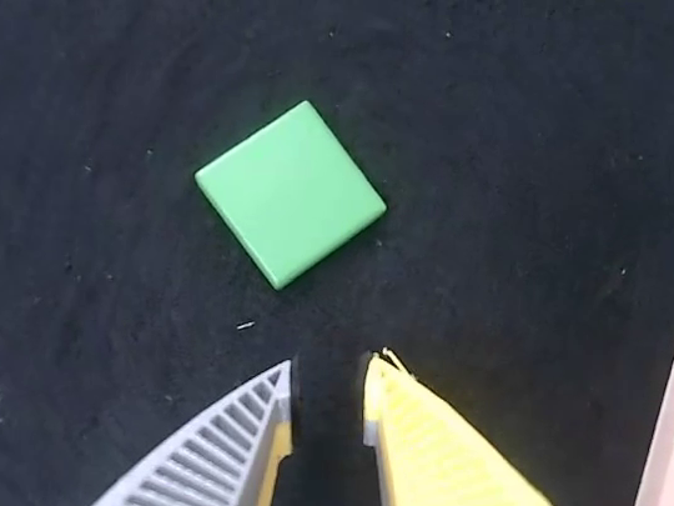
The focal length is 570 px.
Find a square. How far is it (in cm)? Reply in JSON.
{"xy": [292, 193], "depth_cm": 14.2}
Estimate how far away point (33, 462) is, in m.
0.137
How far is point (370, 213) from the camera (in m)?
0.144
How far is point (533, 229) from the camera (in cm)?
15.5
